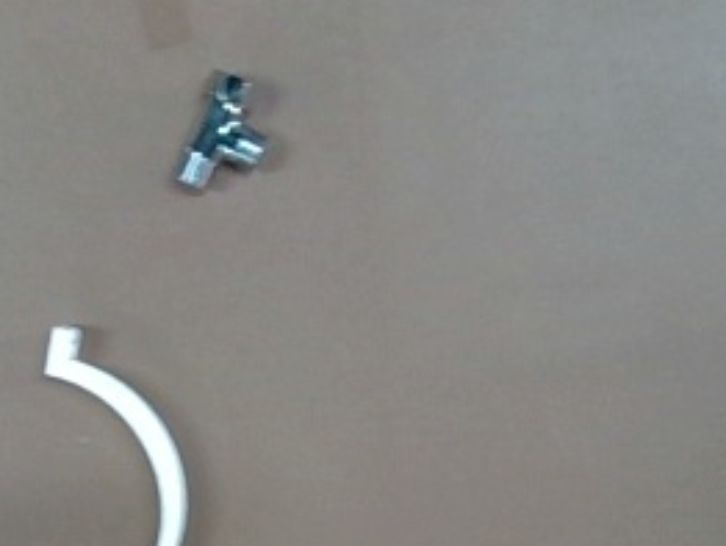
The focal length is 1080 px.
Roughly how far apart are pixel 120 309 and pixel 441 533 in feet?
0.69

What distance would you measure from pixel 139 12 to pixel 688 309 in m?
0.32

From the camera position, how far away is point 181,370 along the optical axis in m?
0.57

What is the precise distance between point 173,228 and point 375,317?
4.53 inches

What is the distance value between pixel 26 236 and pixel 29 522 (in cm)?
15.7

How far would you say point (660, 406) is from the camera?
0.57 m

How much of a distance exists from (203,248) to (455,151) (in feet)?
0.45

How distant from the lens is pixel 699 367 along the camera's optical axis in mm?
574

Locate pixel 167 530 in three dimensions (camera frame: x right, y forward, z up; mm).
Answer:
(-104, 556, -137)

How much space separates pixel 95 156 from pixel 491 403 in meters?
0.24

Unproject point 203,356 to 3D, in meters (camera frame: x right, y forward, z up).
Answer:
(-0.085, 0.566, -0.044)

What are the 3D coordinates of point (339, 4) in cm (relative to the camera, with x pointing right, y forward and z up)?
(-1.4, 56.4, 13.2)

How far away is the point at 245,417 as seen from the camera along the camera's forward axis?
1.863ft

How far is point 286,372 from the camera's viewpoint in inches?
22.36

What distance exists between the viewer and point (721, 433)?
57.6cm

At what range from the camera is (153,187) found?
56.3 centimetres

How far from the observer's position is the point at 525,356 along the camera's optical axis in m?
0.57

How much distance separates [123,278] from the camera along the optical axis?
0.56m
